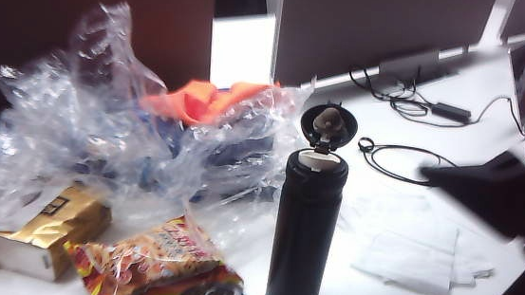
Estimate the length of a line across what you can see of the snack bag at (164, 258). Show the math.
Real size ≈ 15.5 cm
Endpoints: (85, 287), (209, 242)
Size in pixels = √((209 − 85)² + (287 − 242)²) = 132 px
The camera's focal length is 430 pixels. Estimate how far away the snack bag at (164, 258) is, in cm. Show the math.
Depth = focal length × real size ÷ size in pixels = 430 × 15.5 ÷ 132 = 50.5 cm
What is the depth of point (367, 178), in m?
0.833
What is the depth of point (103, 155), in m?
0.554
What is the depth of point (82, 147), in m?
0.542
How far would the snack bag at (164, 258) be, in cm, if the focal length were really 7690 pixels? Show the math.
Depth = focal length × real size ÷ size in pixels = 7690 × 15.5 ÷ 132 = 903.0 cm
